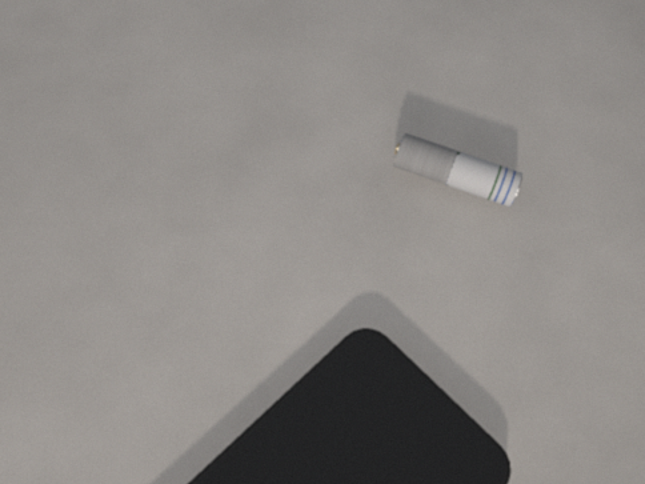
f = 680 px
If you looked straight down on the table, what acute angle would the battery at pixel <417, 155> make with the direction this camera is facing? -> 71°
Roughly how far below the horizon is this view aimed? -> 64°
